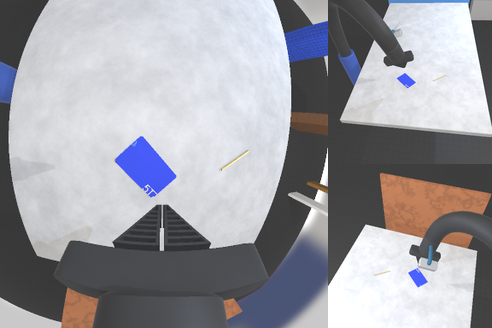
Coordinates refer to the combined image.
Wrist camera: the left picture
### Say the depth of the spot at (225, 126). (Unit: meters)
0.23 m.

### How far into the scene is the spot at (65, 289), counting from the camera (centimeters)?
113 cm.

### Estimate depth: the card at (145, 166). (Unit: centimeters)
22 cm.

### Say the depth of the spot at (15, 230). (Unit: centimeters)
82 cm.

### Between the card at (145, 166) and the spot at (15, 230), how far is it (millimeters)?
1721 mm.

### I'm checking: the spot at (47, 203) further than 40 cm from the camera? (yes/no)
No.

